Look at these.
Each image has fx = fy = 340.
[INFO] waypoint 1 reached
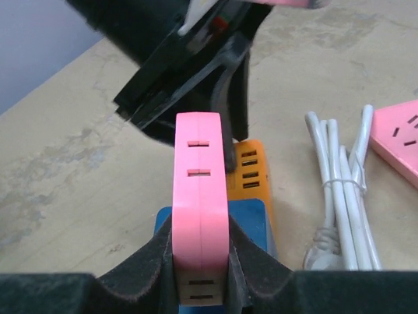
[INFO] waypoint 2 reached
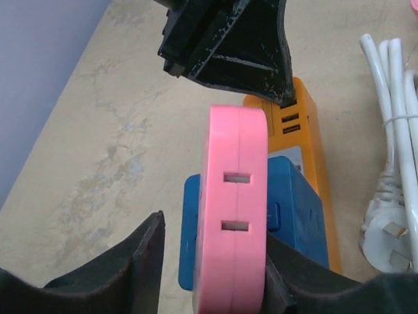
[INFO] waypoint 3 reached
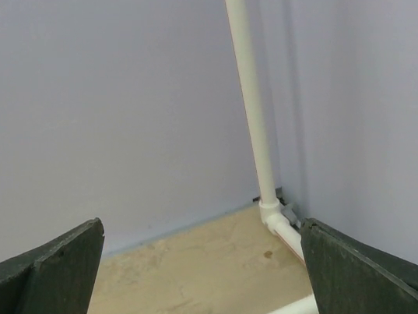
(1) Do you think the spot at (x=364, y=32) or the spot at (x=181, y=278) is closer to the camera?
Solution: the spot at (x=364, y=32)
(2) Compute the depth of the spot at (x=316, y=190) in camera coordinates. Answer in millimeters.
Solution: ~526 mm
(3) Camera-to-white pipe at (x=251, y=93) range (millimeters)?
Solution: ~453 mm
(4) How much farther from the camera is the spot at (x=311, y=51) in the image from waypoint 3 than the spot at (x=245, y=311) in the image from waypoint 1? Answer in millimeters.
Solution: 352 mm
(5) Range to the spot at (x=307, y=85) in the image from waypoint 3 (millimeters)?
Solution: ~455 mm
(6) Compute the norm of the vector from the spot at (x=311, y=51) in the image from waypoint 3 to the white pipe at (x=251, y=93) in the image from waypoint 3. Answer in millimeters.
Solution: ~89 mm
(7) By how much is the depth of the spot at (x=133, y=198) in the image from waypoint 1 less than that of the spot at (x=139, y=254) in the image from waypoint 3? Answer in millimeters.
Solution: 253 mm
